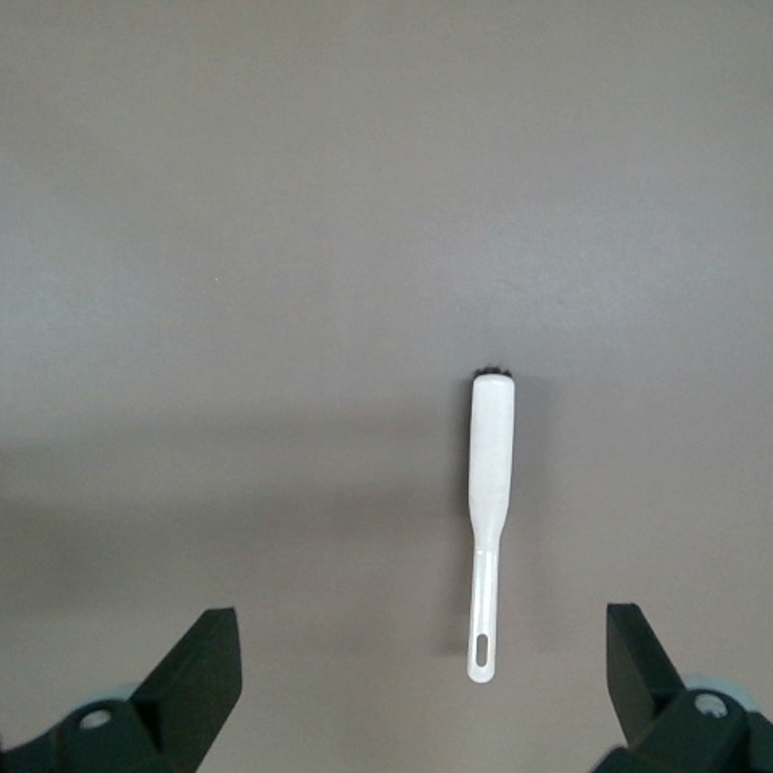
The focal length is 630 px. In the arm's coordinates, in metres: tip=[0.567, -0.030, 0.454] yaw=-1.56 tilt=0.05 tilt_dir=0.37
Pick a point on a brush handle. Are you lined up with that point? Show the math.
Brush handle: at (487, 559)
Where the gripper would land: (458, 419)
Offset right in the picture ≈ 0.026 m
Offset up in the picture ≈ -0.125 m
Picture right, in the arm's axes = (cos(yaw), sin(yaw)) = (cos(-1.56), sin(-1.56)) = (0.011, -1.000)
Picture up, in the arm's axes = (-sin(yaw), cos(yaw)) = (1.000, 0.011)
Move = offset right · picture right + offset up · picture up = 0.026 · (0.011, -1.000) + (-0.125) · (1.000, 0.011) = (-0.125, -0.027) m
Target = tip + move = (0.567, -0.030) + (-0.125, -0.027) = (0.442, -0.057) m
Length of the move = √((-0.125)² + (-0.027)²) = 0.128 m
Lined up (within 0.02 m)? 0.128 ≥ 0.02, so no
